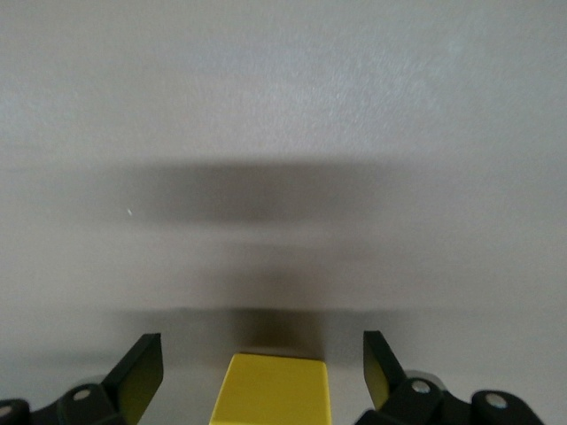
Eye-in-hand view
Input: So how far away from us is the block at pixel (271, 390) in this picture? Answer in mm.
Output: Around 159mm
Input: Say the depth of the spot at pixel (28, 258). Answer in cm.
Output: Around 17.8cm
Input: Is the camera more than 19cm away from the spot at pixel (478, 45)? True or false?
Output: False
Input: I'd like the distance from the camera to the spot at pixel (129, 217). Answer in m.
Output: Around 0.171m
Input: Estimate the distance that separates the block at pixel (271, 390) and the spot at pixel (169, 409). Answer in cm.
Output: Around 7.5cm
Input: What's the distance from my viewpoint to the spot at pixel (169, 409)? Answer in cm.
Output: Around 19.3cm
